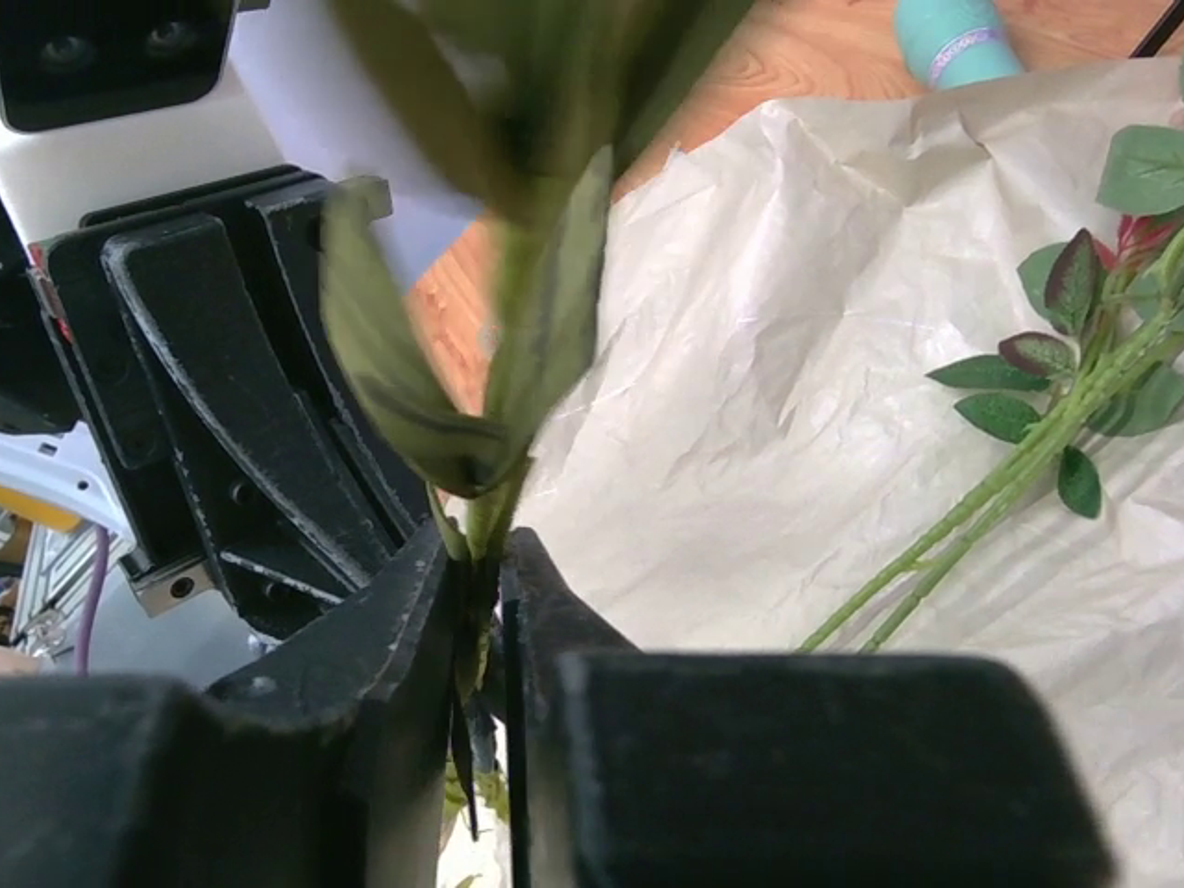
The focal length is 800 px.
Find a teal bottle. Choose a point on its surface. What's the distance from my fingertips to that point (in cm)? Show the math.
Where the fingertips would meet: pixel (479, 535), depth ~ 14.9 cm
Teal bottle: pixel (959, 54), depth ~ 37.9 cm
Ahead = object depth - fingertip depth = 37.9 - 14.9 = 23.0 cm
Right of the fingertips ~ 22.2 cm
Down from the fingertips ~ -20.4 cm
Total distance = sqrt(ahead**2 + right**2 + down**2) = sqrt(23.0**2 + 22.2**2 + (-20.4)**2) = 37.9 cm
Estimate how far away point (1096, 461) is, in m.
0.288
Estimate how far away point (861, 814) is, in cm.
3.1
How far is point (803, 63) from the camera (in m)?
0.507
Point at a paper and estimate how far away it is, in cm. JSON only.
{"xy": [757, 454], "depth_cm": 38.8}
